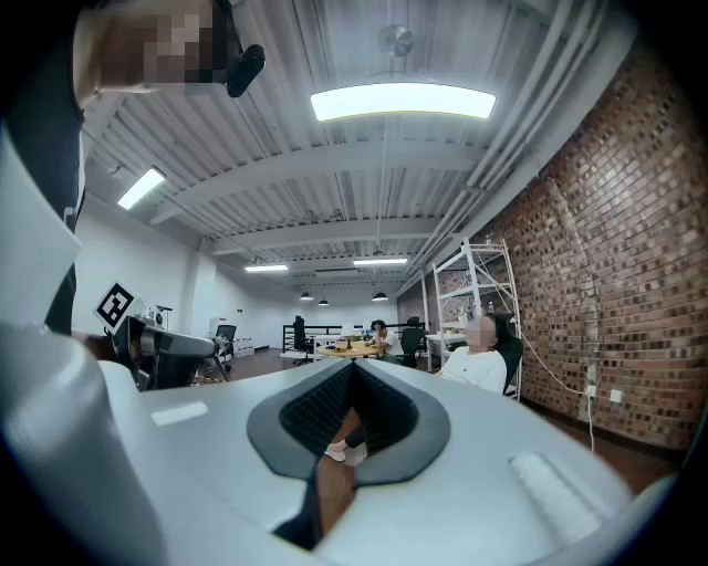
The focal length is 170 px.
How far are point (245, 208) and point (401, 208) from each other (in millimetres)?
2750

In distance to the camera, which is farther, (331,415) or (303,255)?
(303,255)

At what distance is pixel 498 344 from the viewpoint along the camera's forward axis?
0.782 metres

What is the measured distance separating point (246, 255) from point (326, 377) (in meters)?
5.296

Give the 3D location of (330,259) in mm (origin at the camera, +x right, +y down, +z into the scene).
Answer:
(-687, -516, 4686)

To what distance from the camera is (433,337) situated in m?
2.834

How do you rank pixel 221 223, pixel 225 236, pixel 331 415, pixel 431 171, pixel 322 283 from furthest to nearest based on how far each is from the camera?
1. pixel 322 283
2. pixel 225 236
3. pixel 221 223
4. pixel 431 171
5. pixel 331 415

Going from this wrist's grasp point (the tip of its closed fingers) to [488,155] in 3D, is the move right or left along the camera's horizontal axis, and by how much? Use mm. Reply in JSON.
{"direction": "right", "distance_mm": 1303}

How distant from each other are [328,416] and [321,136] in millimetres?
2155

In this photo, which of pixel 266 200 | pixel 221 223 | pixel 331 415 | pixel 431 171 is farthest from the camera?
pixel 221 223

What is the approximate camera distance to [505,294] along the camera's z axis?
1.668 metres

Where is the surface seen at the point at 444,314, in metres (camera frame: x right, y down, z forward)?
(1.986, 0.824, 3.401)

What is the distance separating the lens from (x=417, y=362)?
3460 millimetres

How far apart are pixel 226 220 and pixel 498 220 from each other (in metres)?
4.592

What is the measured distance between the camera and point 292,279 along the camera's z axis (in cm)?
504.0

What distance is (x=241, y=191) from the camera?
2.128 meters

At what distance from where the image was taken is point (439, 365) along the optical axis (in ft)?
10.066

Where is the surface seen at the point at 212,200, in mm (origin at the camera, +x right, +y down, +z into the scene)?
(-2369, -1287, 2159)

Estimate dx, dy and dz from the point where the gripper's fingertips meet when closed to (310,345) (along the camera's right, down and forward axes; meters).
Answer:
(-1.146, 1.730, 4.008)

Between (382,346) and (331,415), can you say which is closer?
(331,415)

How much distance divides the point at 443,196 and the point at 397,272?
2.763 m

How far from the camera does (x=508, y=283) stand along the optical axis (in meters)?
1.559

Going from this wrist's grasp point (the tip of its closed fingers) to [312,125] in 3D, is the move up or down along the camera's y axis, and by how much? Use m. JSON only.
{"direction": "up", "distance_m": 1.603}

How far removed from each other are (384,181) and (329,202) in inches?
37.99

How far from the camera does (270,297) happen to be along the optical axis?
5.058m

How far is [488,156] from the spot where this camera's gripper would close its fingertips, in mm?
2072

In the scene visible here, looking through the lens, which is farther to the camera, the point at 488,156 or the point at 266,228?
the point at 266,228
